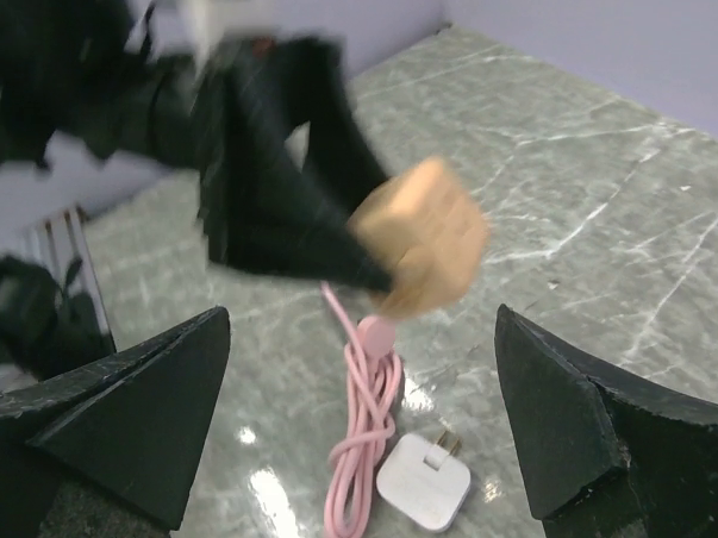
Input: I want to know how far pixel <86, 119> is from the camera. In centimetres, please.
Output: The distance from the camera to pixel <86, 119> is 24.4 centimetres.
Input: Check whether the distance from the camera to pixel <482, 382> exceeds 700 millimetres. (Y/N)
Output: N
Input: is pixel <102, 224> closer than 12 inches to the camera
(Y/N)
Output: N
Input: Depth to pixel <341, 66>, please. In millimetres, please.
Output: The distance between the lens and pixel <341, 66> is 255 millimetres.
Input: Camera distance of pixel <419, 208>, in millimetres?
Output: The z-distance from the camera to pixel <419, 208> is 206 millimetres.
